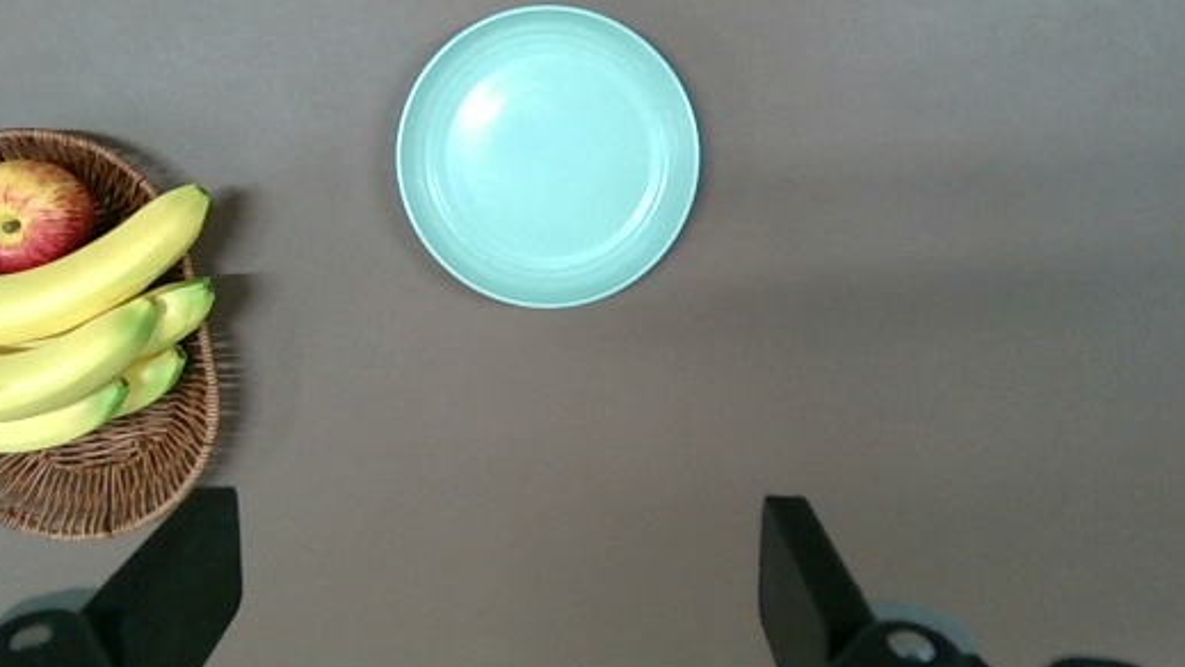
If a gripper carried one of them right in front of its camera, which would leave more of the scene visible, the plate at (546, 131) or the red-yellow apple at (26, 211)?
the red-yellow apple
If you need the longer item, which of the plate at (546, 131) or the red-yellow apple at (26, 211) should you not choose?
the red-yellow apple
